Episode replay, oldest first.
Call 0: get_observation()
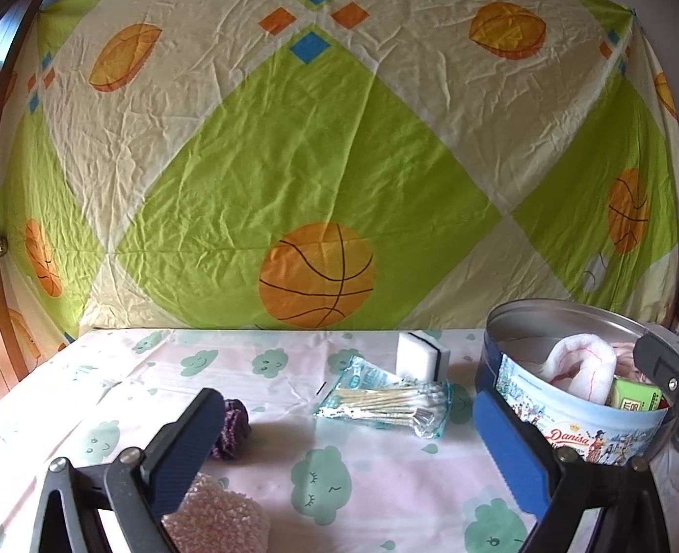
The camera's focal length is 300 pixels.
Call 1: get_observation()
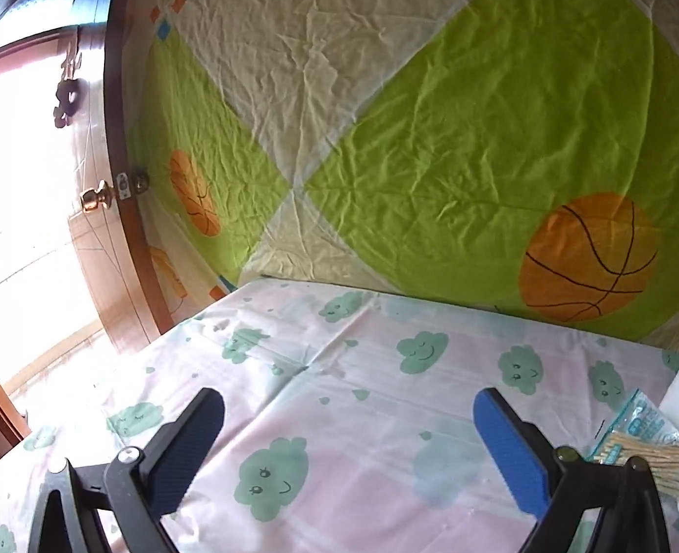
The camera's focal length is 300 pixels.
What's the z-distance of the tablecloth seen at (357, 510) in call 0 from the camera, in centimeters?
Approx. 15.1 cm
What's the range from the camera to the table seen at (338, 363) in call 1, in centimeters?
Approx. 26.5 cm
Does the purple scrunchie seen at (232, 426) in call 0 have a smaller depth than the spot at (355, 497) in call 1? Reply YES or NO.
NO
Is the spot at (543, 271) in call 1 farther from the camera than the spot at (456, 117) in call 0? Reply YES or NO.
NO
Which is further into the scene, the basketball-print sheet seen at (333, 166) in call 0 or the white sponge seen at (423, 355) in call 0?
The basketball-print sheet
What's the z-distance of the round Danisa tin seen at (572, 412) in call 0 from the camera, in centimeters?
Approx. 14.7 cm
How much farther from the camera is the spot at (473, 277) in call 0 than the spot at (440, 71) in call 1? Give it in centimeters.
19.2 cm
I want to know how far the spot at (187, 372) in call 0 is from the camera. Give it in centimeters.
Approx. 31.6 cm
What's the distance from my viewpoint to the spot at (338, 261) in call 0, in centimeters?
Approx. 36.3 cm
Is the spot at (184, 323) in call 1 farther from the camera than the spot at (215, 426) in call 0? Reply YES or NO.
YES
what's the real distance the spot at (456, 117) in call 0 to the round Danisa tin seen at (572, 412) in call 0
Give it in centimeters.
Approx. 33.0 cm
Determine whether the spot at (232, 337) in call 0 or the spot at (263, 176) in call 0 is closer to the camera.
The spot at (263, 176) in call 0
